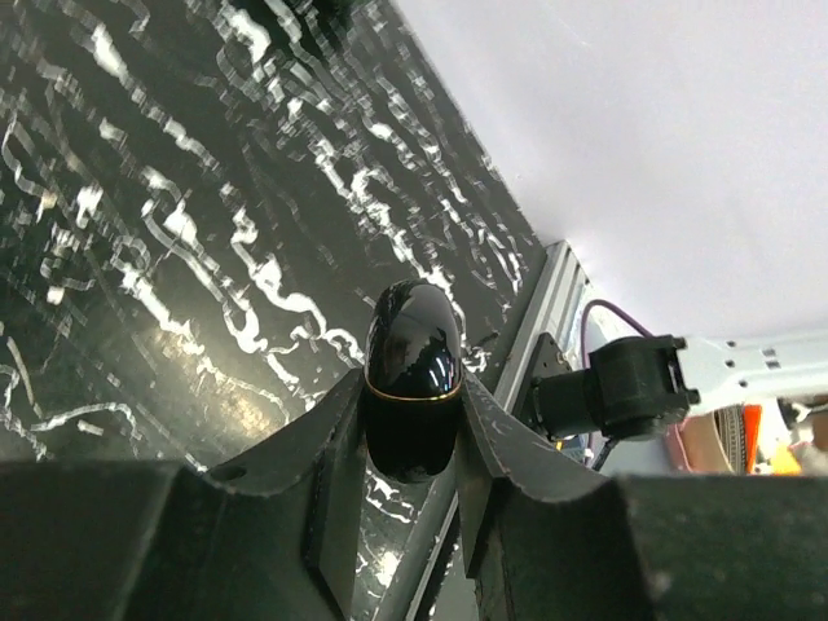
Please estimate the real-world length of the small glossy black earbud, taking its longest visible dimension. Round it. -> ~5 cm
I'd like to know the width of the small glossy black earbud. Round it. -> ~2 cm
